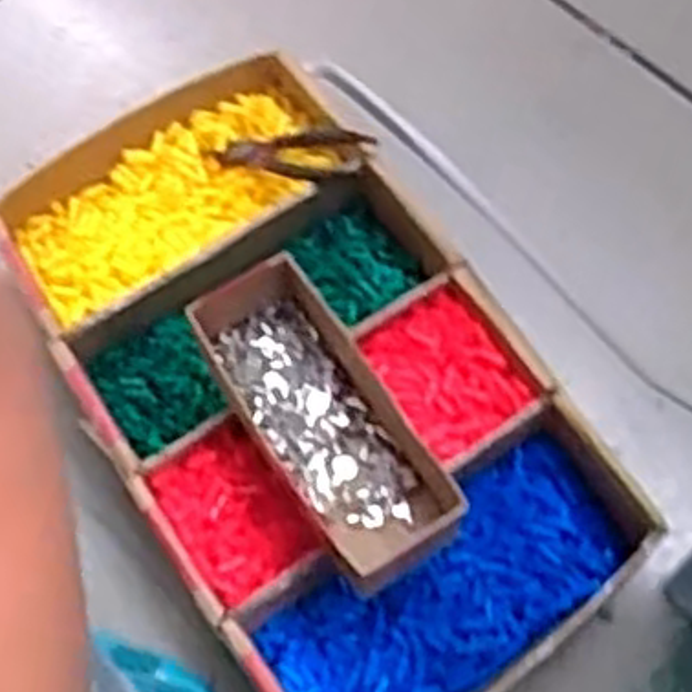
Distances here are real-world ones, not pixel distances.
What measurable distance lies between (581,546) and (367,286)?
0.267 m

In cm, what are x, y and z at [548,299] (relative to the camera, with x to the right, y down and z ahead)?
(17.8, -4.1, 103.0)

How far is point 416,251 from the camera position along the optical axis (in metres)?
0.956

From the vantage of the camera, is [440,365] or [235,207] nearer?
[440,365]

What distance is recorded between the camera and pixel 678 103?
1.101 meters

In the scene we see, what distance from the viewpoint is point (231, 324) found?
0.866 metres

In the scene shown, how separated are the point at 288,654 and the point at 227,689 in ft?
0.158

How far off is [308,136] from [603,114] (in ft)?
1.058

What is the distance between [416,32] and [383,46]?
0.122ft

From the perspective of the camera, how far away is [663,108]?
3.628 feet

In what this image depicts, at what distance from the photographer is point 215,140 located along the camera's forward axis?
1.000m

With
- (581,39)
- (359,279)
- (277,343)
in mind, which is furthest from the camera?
(581,39)

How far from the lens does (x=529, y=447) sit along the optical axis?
91.9 cm

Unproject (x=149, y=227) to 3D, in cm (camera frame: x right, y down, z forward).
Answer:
(-16.2, -9.8, 98.4)

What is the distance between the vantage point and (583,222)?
1162 mm

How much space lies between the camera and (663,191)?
3.694 feet

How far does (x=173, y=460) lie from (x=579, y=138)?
52.7 cm

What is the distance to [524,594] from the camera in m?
0.896

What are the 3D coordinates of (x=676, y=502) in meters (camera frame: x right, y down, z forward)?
(0.270, 0.127, 0.964)

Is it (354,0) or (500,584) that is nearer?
(500,584)

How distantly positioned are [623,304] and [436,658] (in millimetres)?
439

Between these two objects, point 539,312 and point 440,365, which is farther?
point 539,312

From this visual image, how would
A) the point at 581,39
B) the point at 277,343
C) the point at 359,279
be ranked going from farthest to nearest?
1. the point at 581,39
2. the point at 359,279
3. the point at 277,343
